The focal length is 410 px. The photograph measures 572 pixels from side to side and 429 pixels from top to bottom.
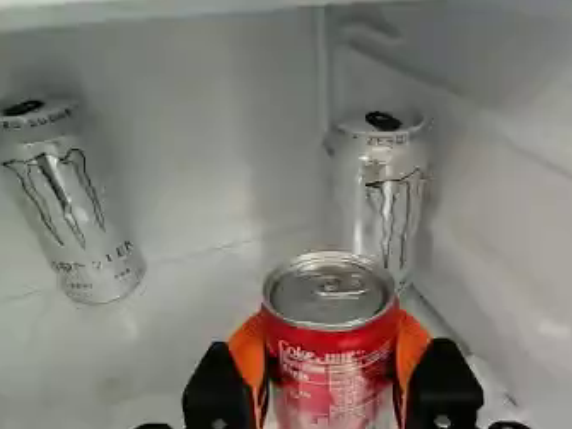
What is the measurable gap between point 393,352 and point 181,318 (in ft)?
1.102

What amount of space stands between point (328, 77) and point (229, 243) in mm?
182

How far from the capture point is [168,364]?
0.449 m

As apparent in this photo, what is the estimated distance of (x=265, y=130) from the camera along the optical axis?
0.381m

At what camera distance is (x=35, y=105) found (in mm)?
290

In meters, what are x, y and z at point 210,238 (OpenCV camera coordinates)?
(-0.072, 0.025, 0.409)

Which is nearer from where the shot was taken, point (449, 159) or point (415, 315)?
point (449, 159)

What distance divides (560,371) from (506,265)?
6.4 centimetres

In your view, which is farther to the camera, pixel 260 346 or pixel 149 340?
pixel 149 340

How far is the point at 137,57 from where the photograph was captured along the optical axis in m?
0.330

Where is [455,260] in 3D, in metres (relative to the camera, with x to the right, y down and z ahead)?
(0.115, 0.031, 0.266)

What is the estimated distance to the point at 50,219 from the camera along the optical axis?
298 millimetres

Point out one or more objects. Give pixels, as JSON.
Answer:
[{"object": "red can", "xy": [335, 421]}]

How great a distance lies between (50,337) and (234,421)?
0.361m

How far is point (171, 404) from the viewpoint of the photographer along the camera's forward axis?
1.454ft

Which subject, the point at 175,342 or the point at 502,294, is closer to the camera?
the point at 502,294

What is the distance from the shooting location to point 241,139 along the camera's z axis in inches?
14.88

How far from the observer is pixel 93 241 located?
314 millimetres
